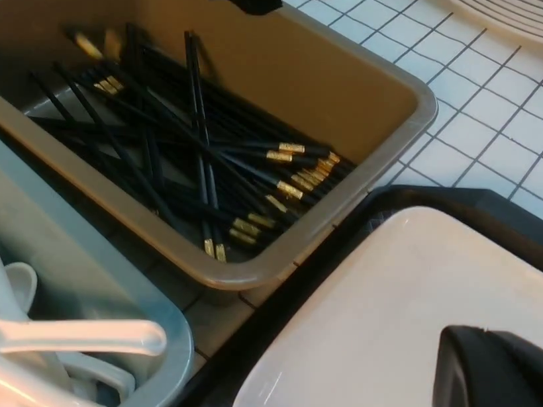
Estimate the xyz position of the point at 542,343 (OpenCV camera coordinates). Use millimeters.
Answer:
(175, 91, 391)

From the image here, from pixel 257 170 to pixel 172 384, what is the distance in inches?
8.68

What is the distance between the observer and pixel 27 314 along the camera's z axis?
0.337m

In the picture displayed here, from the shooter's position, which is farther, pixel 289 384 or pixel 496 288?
pixel 496 288

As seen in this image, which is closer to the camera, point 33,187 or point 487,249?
point 33,187

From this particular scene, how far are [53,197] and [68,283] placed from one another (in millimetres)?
48

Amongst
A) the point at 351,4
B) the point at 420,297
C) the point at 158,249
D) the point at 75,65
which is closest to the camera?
the point at 158,249

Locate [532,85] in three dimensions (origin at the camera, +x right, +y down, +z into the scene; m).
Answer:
(0.254, -0.115, 0.592)

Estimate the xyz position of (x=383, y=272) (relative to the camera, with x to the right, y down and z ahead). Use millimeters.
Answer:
(76, 47, 406)

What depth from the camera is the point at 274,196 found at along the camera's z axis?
44.6cm

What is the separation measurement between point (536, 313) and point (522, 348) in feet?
1.082

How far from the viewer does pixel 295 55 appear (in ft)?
1.540

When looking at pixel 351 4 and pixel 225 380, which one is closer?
pixel 225 380

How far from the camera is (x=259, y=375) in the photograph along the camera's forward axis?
0.337 meters

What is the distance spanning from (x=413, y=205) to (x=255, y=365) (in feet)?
0.602

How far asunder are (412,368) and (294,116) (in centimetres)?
22.5

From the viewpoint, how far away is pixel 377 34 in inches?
24.33

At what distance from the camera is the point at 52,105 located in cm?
48.3

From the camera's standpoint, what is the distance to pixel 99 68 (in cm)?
50.6

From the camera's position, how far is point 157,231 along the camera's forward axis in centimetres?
31.1

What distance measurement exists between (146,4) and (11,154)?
0.808 feet

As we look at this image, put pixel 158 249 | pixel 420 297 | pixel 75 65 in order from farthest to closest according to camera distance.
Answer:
pixel 75 65
pixel 420 297
pixel 158 249

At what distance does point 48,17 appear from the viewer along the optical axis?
46.0 centimetres
